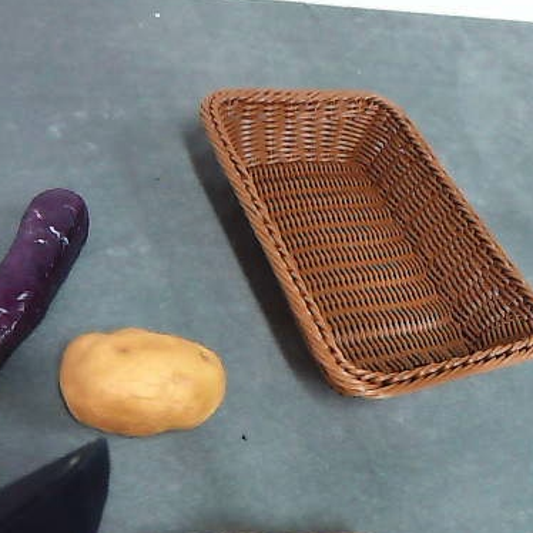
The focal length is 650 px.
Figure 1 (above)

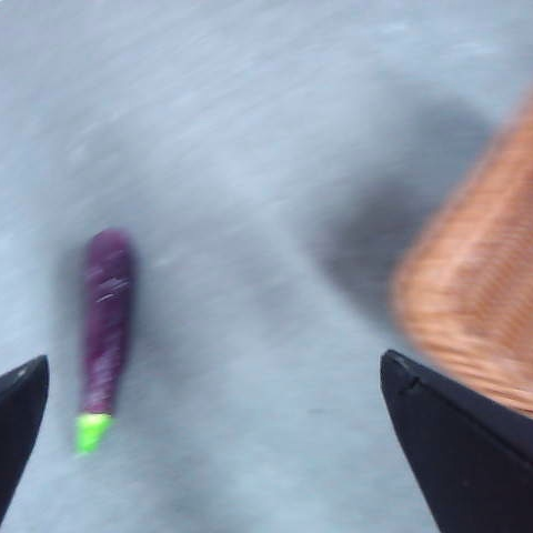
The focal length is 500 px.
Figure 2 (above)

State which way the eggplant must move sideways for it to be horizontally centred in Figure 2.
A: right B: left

A

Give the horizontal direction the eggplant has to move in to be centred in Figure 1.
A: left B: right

B

